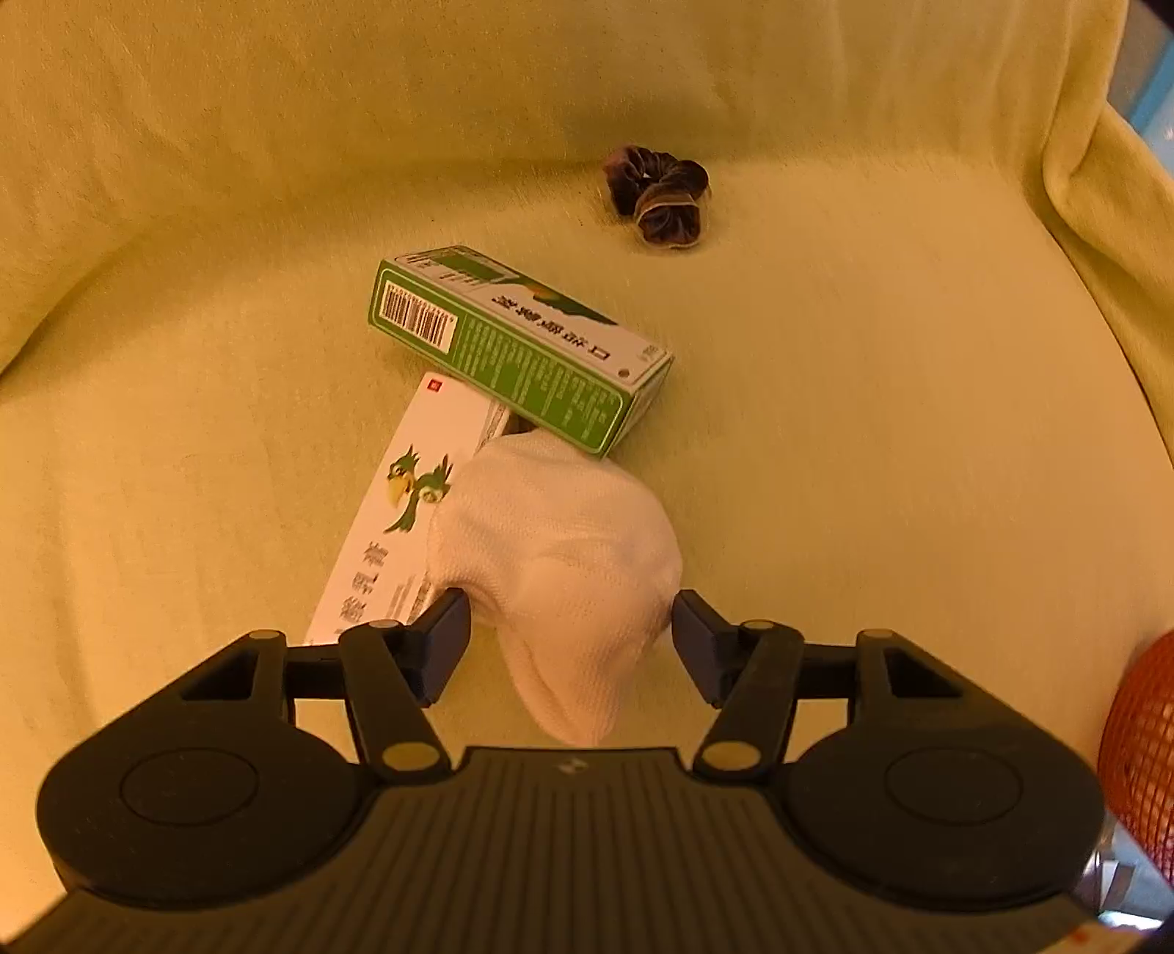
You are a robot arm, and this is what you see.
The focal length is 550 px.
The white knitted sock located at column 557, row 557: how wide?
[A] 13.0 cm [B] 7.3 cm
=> B
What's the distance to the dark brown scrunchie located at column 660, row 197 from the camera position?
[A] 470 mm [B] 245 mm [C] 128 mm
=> B
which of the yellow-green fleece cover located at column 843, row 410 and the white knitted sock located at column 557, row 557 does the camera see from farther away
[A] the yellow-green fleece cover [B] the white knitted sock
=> A
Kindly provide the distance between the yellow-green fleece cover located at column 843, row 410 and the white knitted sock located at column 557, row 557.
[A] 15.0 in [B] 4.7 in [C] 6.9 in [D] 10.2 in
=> C
